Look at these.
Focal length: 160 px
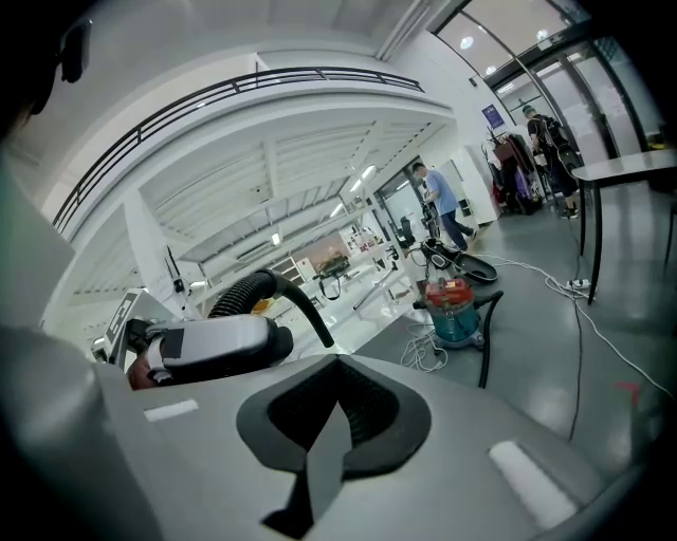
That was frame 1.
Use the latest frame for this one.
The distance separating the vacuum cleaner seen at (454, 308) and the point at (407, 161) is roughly 17 feet.
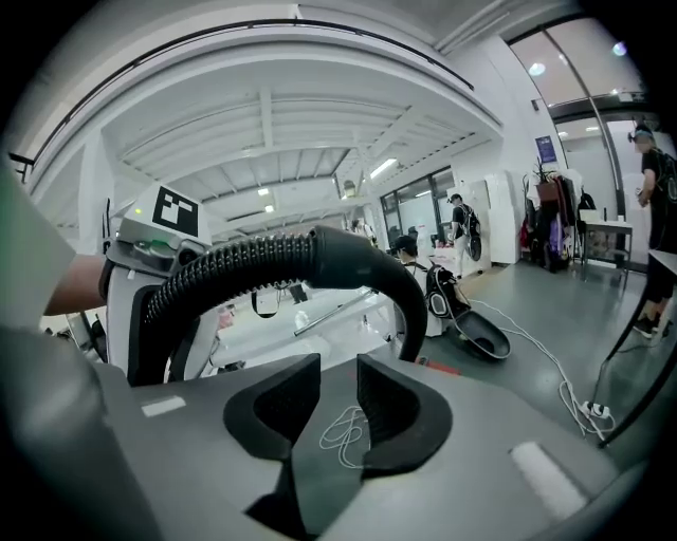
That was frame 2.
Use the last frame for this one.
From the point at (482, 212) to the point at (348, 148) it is 11 feet.
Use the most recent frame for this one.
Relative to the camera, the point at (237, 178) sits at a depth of 4 feet.
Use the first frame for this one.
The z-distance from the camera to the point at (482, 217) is 9 feet.
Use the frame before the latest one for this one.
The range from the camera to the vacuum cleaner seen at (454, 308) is 3 feet.
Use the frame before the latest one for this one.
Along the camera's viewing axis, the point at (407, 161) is 14 feet out.
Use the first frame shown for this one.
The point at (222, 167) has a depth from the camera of 5 feet.
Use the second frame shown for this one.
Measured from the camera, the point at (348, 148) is 3 feet away.
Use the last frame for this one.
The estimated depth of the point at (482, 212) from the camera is 8 feet.
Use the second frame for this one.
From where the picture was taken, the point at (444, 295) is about 3 feet away.
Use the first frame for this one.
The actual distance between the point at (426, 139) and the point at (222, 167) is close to 16 feet.
